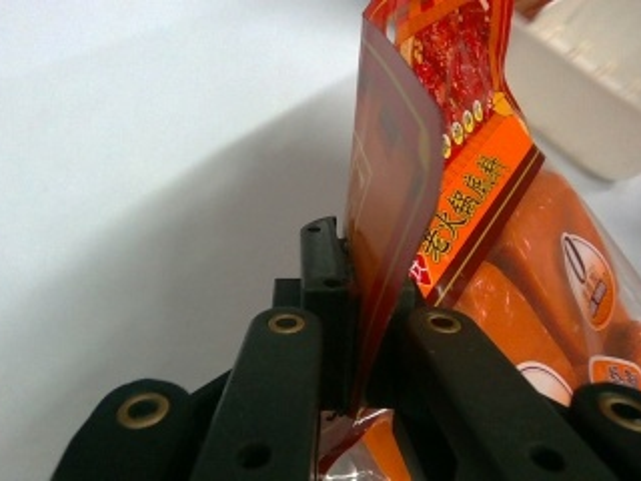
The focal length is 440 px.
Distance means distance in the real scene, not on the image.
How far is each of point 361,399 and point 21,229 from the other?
14.2 centimetres

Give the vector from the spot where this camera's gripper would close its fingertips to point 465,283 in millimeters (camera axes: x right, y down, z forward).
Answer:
(41, 7, 25)

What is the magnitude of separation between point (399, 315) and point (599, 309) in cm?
12.3

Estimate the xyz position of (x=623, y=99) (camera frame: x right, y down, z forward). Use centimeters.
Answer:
(16.4, -7.7, 24.3)

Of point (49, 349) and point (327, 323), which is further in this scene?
point (49, 349)

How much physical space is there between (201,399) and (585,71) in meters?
0.27

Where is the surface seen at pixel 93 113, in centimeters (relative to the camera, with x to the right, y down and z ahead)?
(-10.5, -5.9, 19.3)

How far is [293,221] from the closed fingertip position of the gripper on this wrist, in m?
0.09

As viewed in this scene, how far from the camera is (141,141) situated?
0.634 feet

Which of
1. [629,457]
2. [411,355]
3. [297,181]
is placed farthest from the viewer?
[297,181]

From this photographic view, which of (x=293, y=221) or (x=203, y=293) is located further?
(x=293, y=221)

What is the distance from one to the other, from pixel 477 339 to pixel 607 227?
245 millimetres

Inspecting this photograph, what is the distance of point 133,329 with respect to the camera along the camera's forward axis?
0.15m

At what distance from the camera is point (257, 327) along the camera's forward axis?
72 mm

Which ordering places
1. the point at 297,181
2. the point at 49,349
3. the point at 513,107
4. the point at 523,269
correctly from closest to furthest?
the point at 49,349, the point at 523,269, the point at 513,107, the point at 297,181

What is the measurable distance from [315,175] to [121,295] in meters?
0.11

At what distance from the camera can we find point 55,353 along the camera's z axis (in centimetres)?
13.7

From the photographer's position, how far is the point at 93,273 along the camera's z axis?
6.10 inches

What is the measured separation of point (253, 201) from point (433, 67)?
0.10 meters

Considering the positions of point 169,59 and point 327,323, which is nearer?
point 327,323

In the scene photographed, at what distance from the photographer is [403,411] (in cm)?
7.9

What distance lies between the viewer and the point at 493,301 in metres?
0.14

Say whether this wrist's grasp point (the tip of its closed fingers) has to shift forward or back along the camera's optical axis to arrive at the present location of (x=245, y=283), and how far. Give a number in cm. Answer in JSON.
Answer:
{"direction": "forward", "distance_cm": 6.0}

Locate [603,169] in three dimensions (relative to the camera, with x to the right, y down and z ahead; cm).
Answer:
(17.5, -4.4, 27.7)

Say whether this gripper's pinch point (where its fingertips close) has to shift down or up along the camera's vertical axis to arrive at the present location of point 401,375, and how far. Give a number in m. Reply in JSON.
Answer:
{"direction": "down", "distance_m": 0.018}

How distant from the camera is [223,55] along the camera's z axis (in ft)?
0.80

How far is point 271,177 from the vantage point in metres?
0.21
